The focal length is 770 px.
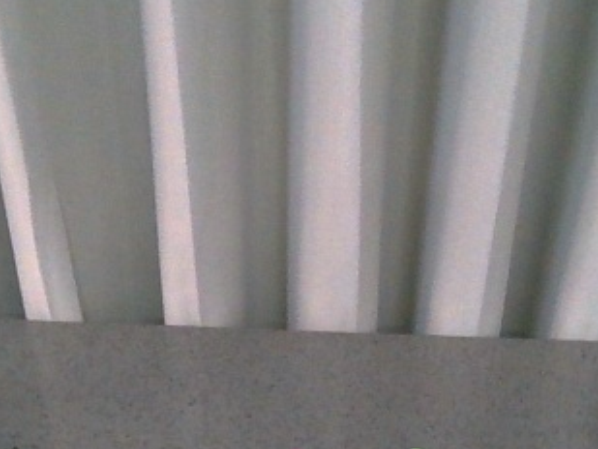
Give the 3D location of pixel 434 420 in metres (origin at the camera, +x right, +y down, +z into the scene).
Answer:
(0.097, 0.141, 0.544)

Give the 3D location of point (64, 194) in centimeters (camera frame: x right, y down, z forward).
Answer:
(-19.1, -2.4, 62.7)

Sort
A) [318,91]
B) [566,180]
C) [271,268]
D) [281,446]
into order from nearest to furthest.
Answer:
[281,446] → [318,91] → [566,180] → [271,268]

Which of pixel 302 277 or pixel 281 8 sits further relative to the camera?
pixel 302 277

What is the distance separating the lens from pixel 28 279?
652mm

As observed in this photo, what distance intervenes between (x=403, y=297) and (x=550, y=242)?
130 millimetres

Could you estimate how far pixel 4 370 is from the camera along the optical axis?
0.592m

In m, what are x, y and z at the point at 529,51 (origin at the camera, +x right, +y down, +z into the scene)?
(0.157, -0.117, 0.546)

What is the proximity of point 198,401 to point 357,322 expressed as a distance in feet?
0.530

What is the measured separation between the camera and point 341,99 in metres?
0.567

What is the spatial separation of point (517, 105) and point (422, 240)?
5.56 inches

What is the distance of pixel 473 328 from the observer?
25.62 inches

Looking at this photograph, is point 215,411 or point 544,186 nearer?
point 215,411

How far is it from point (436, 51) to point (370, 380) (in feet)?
0.835

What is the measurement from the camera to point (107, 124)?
0.623 m

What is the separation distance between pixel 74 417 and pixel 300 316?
21.6cm

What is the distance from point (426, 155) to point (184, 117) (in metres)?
0.195

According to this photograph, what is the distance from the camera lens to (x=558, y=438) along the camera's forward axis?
528mm

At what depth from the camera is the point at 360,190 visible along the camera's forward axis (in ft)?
1.943

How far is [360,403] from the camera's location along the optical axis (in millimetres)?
564

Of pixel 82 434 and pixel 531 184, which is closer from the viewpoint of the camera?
pixel 82 434

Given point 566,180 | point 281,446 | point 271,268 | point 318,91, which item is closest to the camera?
point 281,446

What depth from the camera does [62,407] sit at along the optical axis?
1.807 ft
